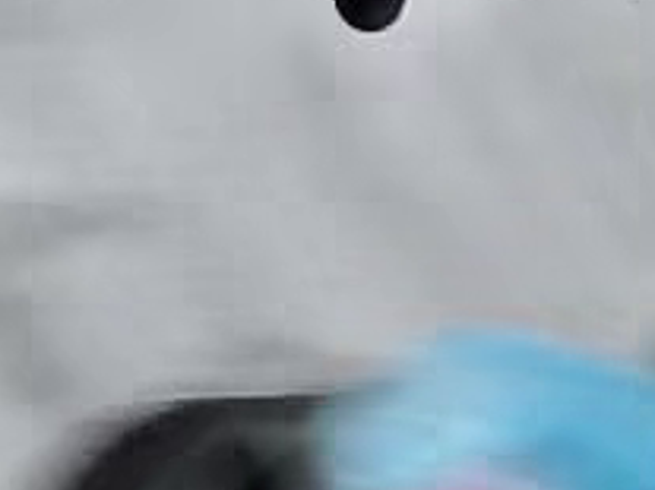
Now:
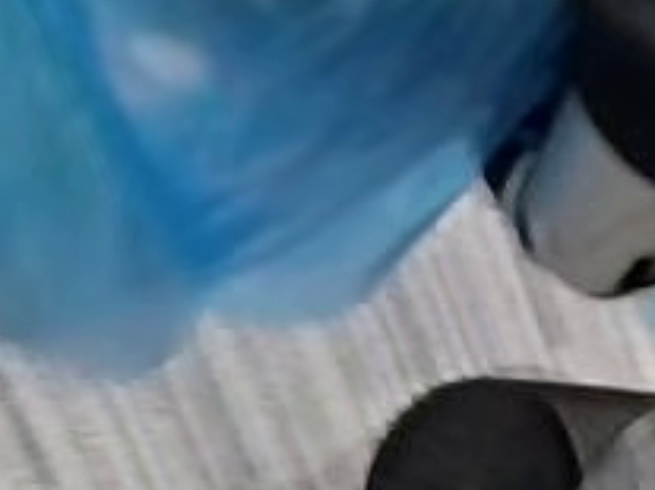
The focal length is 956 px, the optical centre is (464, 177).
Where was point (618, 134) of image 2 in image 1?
on the gripper
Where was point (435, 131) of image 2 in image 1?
moved
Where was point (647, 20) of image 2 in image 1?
on the gripper
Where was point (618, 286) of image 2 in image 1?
on the gripper
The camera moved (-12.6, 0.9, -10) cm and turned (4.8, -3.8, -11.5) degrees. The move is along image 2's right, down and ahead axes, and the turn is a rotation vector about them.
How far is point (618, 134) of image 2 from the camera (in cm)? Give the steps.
In image 1: it moves with the camera, so can't triangulate
Estimated depth: about 7.3 cm
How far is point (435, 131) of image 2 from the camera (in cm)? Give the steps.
In image 1: it moved, so can't triangulate
Estimated depth: about 10.9 cm
